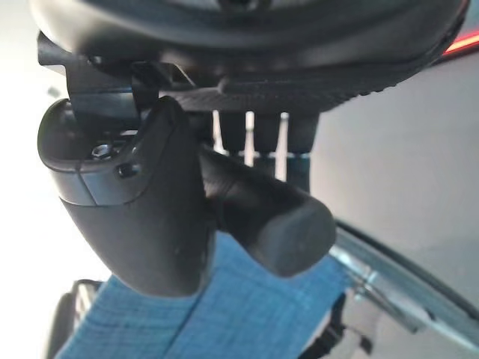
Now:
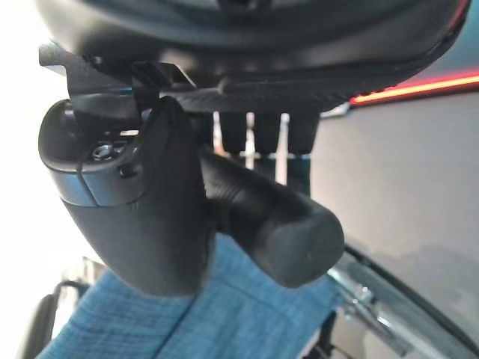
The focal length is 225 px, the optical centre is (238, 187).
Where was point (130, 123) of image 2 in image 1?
on the gripper
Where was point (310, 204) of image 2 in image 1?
on the gripper
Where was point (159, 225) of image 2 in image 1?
on the gripper
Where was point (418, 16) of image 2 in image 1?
on the gripper
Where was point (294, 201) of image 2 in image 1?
on the gripper
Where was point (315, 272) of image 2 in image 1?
on the gripper
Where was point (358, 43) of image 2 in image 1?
on the gripper
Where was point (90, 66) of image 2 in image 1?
on the gripper
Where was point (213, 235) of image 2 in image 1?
on the gripper
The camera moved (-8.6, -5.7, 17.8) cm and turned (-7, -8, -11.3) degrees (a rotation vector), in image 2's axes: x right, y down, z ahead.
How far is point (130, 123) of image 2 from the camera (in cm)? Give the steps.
In image 1: it moves with the camera, so can't triangulate
Estimated depth ≈ 5.8 cm
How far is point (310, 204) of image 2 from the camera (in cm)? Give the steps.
In image 1: it moves with the camera, so can't triangulate
Estimated depth ≈ 7.4 cm
